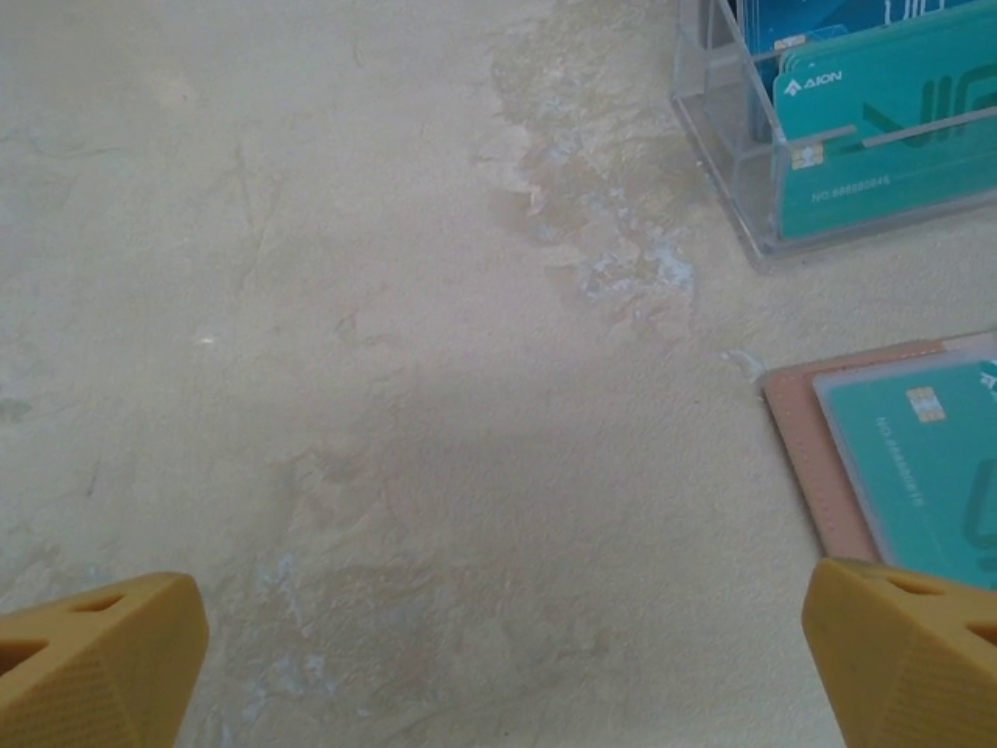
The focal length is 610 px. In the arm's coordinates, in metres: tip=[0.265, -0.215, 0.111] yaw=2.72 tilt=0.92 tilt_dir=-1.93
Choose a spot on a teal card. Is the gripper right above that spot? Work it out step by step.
Teal card: at (923, 70)
Spot straight below the gripper: (524, 630)
Gap right in the image ≈ 0.134 m
Gap up in the image ≈ 0.162 m
Image right, in the arm's axes = (cos(yaw), sin(yaw)) = (cos(2.72), sin(2.72)) = (-0.912, 0.409)
Image up, in the arm's axes = (-sin(yaw), cos(yaw)) = (-0.409, -0.912)
Move = gap right * image right + gap up * image up = 0.134 * (-0.912, 0.409) + 0.162 * (-0.409, -0.912) = (-0.188, -0.093) m
Goal = tip + move = (0.265, -0.215) + (-0.188, -0.093) = (0.077, -0.308) m
Length of the move = sqrt((-0.188)^2 + (-0.093)^2) = 0.210 m
Lined up (within 0.02 m)? 0.210 >= 0.02, so no
